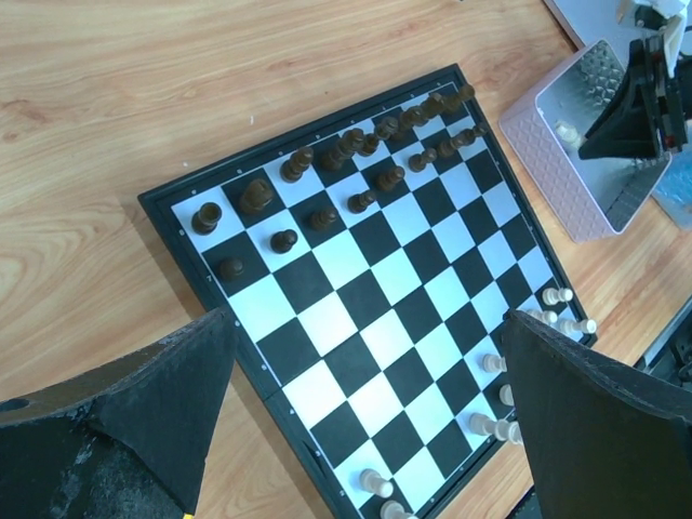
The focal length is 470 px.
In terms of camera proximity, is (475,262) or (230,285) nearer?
(230,285)

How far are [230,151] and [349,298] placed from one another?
143 millimetres

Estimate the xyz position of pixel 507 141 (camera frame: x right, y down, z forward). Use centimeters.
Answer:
(17.3, -12.6, 48.8)

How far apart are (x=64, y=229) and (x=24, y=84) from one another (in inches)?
3.81

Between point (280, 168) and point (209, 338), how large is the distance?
243mm

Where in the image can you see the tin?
(577, 162)

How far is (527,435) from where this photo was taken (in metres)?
0.123

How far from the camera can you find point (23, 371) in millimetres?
286

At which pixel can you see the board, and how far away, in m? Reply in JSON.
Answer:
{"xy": [383, 276], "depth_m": 0.374}

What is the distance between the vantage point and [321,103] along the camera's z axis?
0.400 meters

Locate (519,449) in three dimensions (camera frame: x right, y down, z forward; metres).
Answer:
(0.165, 0.180, 0.431)

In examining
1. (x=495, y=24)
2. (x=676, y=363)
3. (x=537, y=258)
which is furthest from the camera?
(x=676, y=363)

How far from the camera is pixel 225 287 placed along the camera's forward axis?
1.059ft

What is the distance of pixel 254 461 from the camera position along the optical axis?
1.087ft

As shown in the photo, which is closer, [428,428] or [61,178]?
[61,178]

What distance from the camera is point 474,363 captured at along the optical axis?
0.398 m

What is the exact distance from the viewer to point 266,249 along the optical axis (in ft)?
1.111

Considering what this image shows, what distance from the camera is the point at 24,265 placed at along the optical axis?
29.5cm

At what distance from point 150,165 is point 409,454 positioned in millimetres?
286
